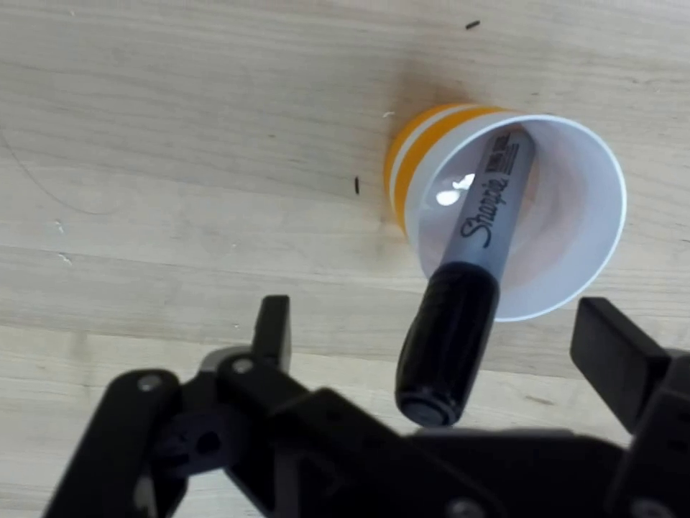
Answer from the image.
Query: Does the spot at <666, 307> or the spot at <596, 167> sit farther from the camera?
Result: spot at <666, 307>
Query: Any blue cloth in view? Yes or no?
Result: No
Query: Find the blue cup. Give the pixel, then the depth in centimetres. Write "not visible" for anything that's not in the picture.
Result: not visible
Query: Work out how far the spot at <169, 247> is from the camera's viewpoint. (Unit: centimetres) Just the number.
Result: 25.3
